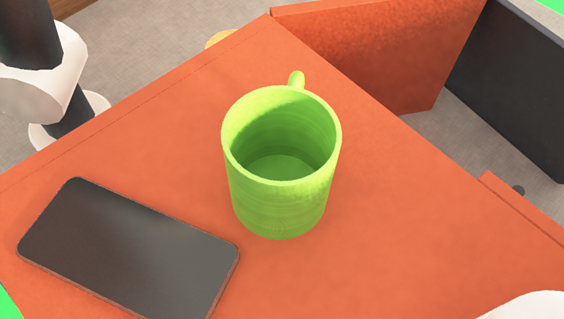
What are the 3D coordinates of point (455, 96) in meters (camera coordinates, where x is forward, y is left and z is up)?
(0.677, -0.260, 0.095)

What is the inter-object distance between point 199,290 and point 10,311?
50.87 inches

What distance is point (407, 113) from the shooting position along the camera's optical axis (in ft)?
2.138

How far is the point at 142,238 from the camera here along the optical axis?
0.313 m

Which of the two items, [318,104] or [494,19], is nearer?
[318,104]

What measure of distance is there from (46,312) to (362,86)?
1.387ft

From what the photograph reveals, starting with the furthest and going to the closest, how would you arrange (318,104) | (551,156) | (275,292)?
(551,156)
(275,292)
(318,104)

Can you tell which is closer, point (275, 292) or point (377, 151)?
point (275, 292)

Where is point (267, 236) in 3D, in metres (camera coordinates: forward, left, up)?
(0.322, 0.011, -0.055)

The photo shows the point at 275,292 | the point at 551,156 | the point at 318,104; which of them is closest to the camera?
the point at 318,104

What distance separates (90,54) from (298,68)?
438mm

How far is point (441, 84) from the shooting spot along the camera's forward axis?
0.609 meters

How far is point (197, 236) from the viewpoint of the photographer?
31.5 centimetres

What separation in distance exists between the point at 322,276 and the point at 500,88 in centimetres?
40.4

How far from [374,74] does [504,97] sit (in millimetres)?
176

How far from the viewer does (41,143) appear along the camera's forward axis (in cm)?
57.7

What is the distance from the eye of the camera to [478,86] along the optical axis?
0.613 metres

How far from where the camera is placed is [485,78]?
1.934ft

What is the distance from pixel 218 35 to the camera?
56.5 centimetres

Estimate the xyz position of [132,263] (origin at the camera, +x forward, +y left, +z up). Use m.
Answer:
(0.304, 0.101, -0.070)

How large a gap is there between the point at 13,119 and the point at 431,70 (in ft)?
1.886

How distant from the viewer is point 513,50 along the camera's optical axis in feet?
1.689

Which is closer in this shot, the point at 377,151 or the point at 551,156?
the point at 377,151
